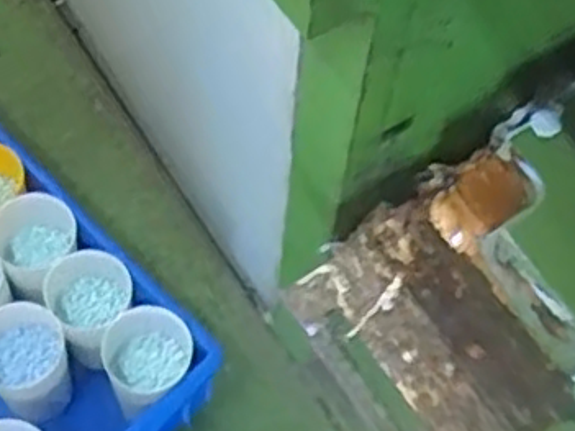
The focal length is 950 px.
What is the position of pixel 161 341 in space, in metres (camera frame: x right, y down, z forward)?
(-0.095, 0.095, 0.720)

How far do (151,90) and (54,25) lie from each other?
14.4 cm

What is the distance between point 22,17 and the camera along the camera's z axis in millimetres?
989

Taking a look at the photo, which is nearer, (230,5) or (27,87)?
(27,87)

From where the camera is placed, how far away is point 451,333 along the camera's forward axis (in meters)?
0.50

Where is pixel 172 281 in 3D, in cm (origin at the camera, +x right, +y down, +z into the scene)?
(-10.1, 5.8, 84.4)

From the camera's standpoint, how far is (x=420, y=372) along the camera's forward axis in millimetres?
486

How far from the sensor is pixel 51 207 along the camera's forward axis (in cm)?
75.5

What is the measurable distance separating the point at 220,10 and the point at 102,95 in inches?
8.61

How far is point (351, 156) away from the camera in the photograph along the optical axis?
19.41 inches

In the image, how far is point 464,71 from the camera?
49.0 cm

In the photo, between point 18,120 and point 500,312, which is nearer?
point 500,312

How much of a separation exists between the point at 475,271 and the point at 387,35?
15.9 centimetres

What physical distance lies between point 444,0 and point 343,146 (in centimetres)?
9.8

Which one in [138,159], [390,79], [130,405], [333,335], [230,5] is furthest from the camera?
[230,5]

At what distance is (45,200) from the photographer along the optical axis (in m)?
0.75

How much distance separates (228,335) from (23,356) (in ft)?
0.60

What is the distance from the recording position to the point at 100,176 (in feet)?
2.88

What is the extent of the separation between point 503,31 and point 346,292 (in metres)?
0.15

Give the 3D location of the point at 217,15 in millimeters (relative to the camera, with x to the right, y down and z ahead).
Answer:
(-80, -226, 1077)

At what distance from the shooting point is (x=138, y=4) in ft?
3.51

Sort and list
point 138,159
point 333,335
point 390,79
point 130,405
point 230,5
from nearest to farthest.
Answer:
point 390,79 < point 333,335 < point 130,405 < point 138,159 < point 230,5
